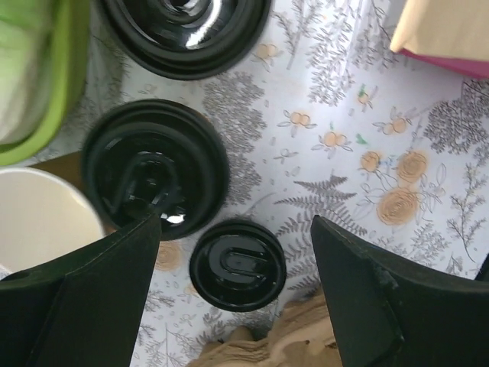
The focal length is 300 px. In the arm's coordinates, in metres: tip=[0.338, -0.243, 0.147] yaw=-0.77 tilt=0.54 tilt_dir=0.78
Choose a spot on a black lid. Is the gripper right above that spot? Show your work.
Black lid: pixel (238, 269)
Where the gripper would land: (236, 159)
Error right in the image ≈ 0.001 m
Error up in the image ≈ -0.106 m
Image right, in the arm's axes = (cos(yaw), sin(yaw)) = (cos(-0.77), sin(-0.77)) = (0.718, -0.696)
Image up, in the arm's axes = (-sin(yaw), cos(yaw)) = (0.696, 0.718)
Move = error right · image right + error up · image up = 0.001 · (0.718, -0.696) + (-0.106) · (0.696, 0.718) = (-0.073, -0.077) m
New position = tip + move = (0.338, -0.243) + (-0.073, -0.077) = (0.265, -0.320) m
Distance to move = √((-0.073)² + (-0.077)²) = 0.106 m
Lined up (within 0.02 m)? 0.106 ≥ 0.02, so no
